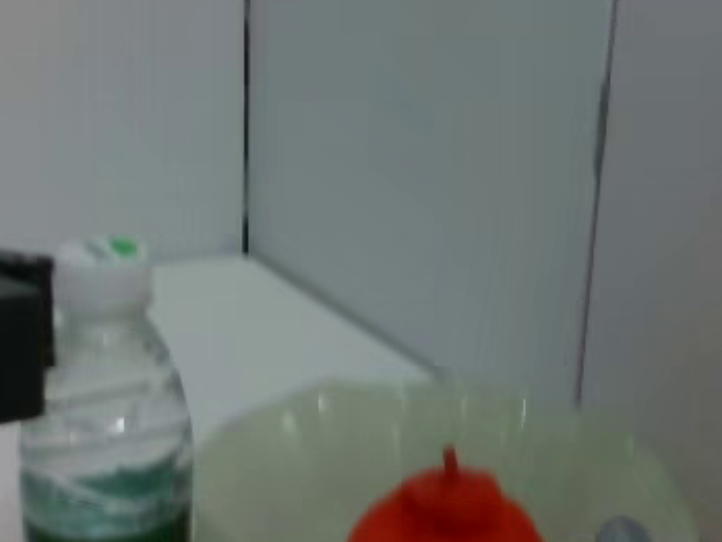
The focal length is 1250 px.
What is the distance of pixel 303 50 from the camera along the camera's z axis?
0.869 meters

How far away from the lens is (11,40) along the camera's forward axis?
2.806 feet

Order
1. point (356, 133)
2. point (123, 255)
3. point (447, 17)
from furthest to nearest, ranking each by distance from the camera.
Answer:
1. point (356, 133)
2. point (447, 17)
3. point (123, 255)

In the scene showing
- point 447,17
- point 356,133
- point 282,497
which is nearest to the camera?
point 282,497

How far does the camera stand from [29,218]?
2.964 ft

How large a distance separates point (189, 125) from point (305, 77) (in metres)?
0.113

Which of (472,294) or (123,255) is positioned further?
(472,294)

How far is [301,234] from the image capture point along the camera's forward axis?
91.4 cm

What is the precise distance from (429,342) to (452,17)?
204 millimetres

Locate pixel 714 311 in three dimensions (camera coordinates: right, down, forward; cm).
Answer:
(16.2, 1.9, 56.6)

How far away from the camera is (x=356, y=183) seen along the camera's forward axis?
0.831 m

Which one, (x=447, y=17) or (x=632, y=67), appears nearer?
(x=632, y=67)

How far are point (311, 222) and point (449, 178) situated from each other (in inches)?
7.20

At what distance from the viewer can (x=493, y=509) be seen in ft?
1.645

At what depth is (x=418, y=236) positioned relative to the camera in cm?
77.5

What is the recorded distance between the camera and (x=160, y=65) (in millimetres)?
911

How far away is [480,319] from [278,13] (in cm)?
29.6

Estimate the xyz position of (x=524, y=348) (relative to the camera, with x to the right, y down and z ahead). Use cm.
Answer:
(9.1, 4.3, 69.8)

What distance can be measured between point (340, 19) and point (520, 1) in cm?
19.2

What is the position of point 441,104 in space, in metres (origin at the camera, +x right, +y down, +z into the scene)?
(0.047, -0.098, 0.731)

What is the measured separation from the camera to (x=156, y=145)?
36.62 inches

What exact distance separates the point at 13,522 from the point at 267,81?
16.23 inches

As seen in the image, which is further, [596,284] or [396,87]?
[396,87]
